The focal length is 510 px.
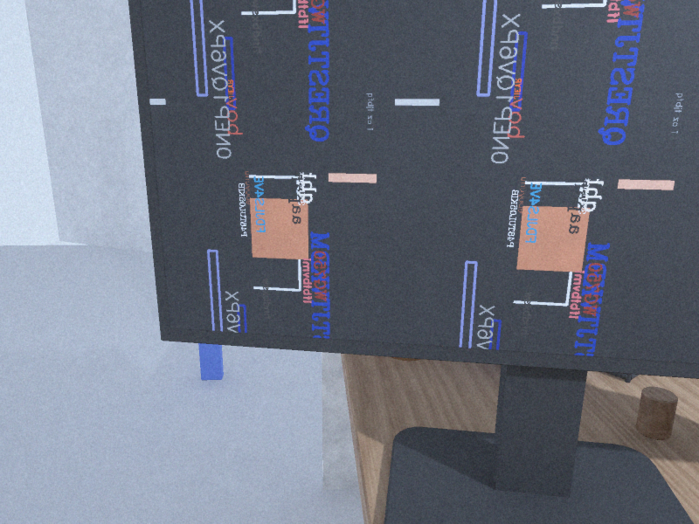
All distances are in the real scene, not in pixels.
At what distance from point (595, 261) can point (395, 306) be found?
134mm

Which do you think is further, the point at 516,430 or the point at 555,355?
the point at 516,430

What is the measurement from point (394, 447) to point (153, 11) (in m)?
0.38

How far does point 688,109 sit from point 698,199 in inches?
2.15

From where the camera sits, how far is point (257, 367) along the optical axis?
8.157ft

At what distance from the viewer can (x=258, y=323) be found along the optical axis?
37.9 cm

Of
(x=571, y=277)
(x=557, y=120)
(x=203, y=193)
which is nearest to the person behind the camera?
(x=557, y=120)

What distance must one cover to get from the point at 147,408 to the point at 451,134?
2127mm

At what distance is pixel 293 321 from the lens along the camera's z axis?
0.38 meters

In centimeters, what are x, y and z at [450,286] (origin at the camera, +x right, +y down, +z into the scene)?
(6.9, 1.7, 35.1)

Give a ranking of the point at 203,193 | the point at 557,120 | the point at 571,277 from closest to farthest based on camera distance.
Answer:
the point at 557,120, the point at 571,277, the point at 203,193

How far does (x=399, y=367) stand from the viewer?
0.62m

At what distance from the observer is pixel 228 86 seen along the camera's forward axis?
338 millimetres

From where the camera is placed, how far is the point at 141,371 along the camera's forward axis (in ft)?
7.99

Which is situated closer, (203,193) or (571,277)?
(571,277)

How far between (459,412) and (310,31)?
0.38 metres

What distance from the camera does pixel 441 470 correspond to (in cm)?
42.0

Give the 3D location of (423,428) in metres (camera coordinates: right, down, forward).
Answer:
(0.069, 0.155, 0.477)

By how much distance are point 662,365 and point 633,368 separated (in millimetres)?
19

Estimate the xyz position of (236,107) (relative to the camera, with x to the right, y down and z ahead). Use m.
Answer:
(-0.075, -0.102, 0.340)

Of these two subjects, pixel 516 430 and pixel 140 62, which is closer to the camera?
pixel 140 62

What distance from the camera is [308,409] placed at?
2.13 meters

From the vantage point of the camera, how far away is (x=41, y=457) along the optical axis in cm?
181.2
